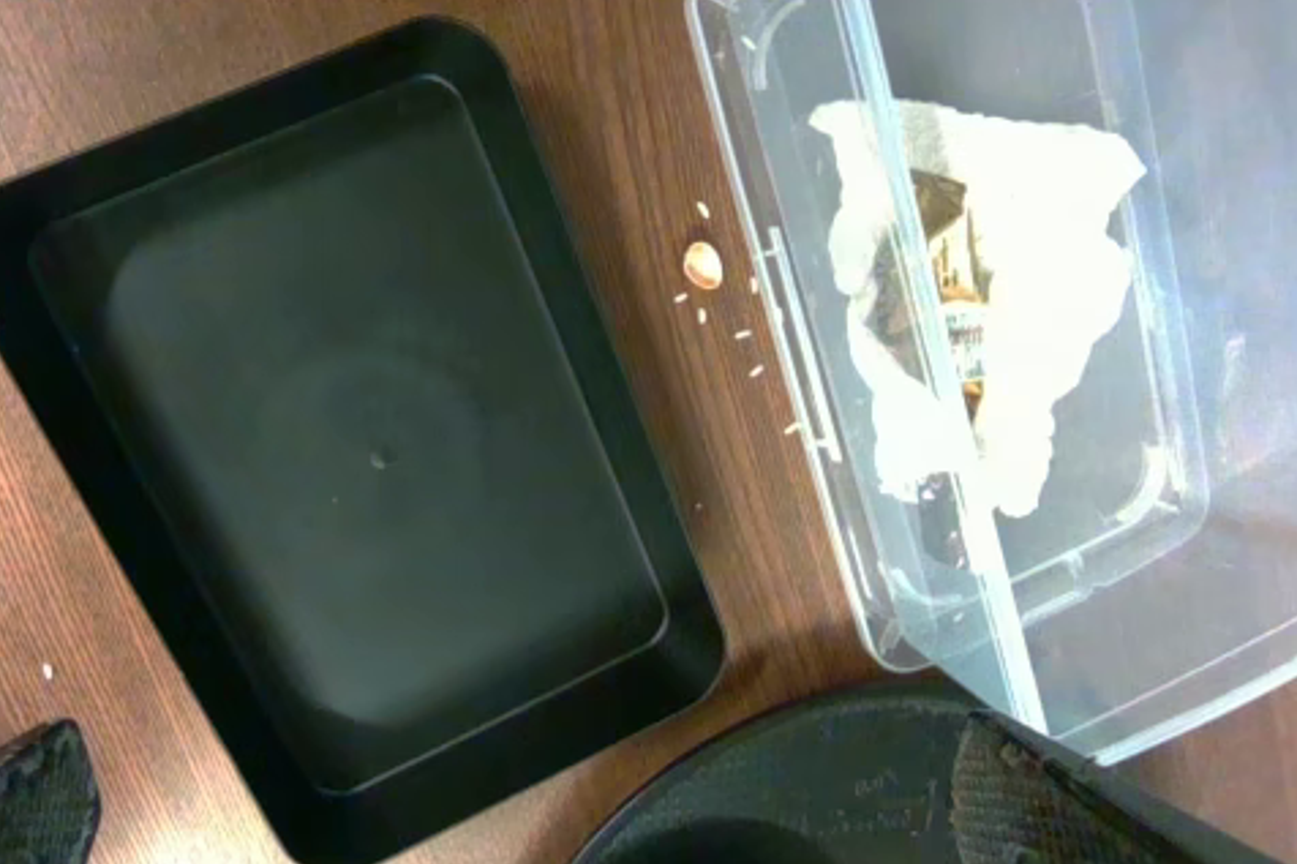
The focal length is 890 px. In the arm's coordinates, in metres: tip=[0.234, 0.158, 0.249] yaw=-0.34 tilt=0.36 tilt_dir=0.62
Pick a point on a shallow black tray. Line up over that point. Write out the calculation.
Shallow black tray: at (276, 287)
Spot straight below the gripper: (386, 433)
Gap right in the picture ≈ -0.039 m
Gap up in the picture ≈ 0.056 m
Picture right, in the arm's axes = (cos(yaw), sin(yaw)) = (cos(-0.34), sin(-0.34)) = (0.943, -0.333)
Picture up, in the arm's axes = (-sin(yaw), cos(yaw)) = (0.333, 0.943)
Move = gap right * picture right + gap up * picture up = -0.039 * (0.943, -0.333) + 0.056 * (0.333, 0.943) = (-0.018, 0.066) m
Target = tip + move = (0.234, 0.158) + (-0.018, 0.066) = (0.216, 0.224) m
Length of the move = sqrt((-0.018)^2 + 0.066^2) = 0.068 m
Already lined up (within 0.02 m)? 0.068 >= 0.02, so no
